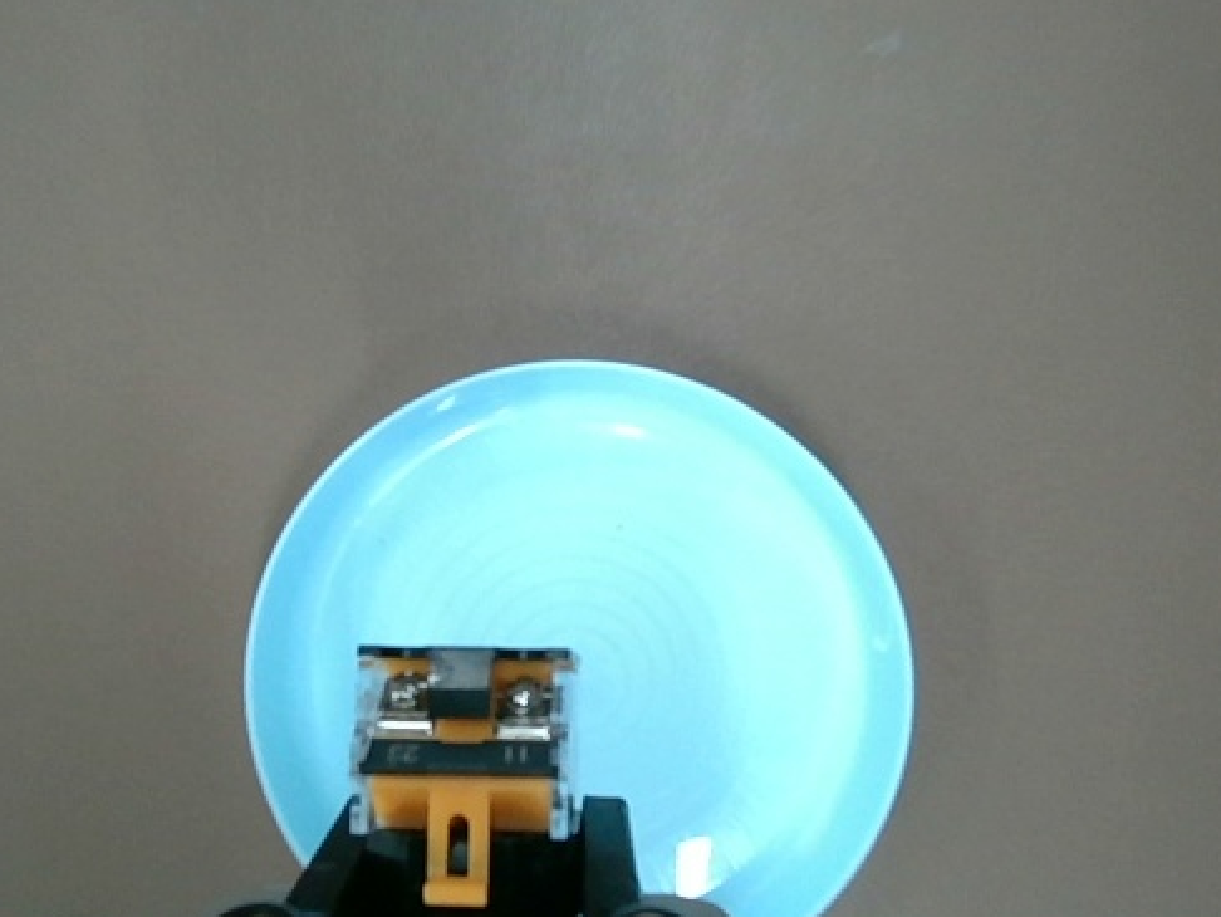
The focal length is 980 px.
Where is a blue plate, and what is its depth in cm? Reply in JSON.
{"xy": [616, 513], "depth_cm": 27.8}
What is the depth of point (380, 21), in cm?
27.2
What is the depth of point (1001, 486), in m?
0.278
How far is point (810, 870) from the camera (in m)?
0.277
